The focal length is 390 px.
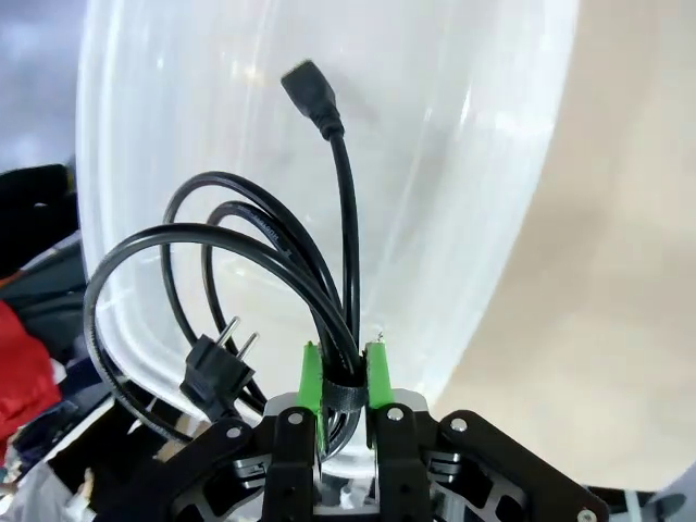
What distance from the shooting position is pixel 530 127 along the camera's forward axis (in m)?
0.12

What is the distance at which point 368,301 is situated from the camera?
0.29m

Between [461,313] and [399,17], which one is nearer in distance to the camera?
[461,313]

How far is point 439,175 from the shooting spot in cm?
23.5

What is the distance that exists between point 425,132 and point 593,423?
29.2 cm

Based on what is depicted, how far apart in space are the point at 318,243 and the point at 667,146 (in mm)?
253

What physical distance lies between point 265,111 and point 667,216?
284 mm

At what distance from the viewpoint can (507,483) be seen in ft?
0.26

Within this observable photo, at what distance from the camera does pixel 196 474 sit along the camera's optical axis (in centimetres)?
8.2

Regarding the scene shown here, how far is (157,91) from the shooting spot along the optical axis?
0.645 ft

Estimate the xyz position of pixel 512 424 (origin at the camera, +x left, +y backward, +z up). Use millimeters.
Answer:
(-149, -311, -140)

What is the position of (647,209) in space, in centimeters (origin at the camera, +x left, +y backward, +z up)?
(-20.1, -20.6, 3.9)

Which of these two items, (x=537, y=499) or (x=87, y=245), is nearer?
(x=537, y=499)

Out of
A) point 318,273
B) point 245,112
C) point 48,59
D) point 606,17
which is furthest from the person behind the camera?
point 48,59

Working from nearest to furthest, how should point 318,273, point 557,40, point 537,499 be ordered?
point 537,499 → point 557,40 → point 318,273

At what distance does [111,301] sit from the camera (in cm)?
22.2

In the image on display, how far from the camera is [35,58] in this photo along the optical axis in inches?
51.06

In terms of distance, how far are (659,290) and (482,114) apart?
0.18 m

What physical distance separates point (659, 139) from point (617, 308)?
12.5 cm

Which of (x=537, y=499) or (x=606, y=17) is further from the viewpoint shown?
(x=606, y=17)

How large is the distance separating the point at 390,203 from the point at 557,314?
0.480 ft

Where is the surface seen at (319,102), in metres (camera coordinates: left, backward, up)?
(0.013, -0.178, 0.080)

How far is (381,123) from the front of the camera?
0.23 meters
